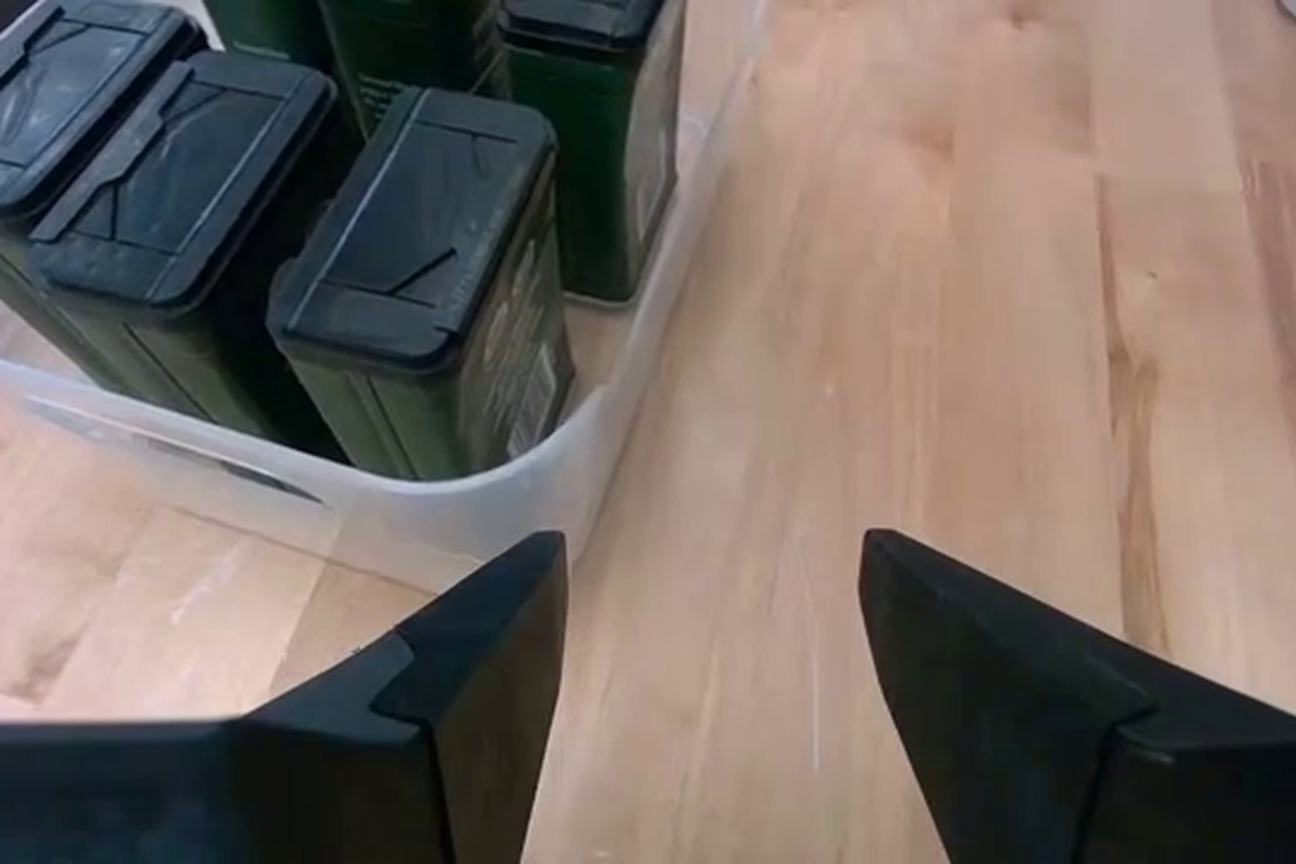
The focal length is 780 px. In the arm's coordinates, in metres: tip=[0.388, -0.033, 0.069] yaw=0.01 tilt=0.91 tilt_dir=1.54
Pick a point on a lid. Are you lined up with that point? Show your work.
Lid: at (380, 291)
Spot straight below the gripper: (666, 701)
Offset right in the image ≈ -0.049 m
Offset up in the image ≈ 0.038 m
Image right, in the arm's axes = (cos(yaw), sin(yaw)) = (cos(0.01), sin(0.01)) = (1.000, 0.010)
Image up, in the arm's axes = (-sin(yaw), cos(yaw)) = (-0.010, 1.000)
Move = offset right · image right + offset up · image up = -0.049 · (1.000, 0.010) + 0.038 · (-0.010, 1.000) = (-0.049, 0.038) m
Goal = tip + move = (0.388, -0.033) + (-0.049, 0.038) = (0.339, 0.005) m
Length of the move = √((-0.049)² + 0.038²) = 0.062 m
Lined up (within 0.02 m)? 0.062 ≥ 0.02, so no
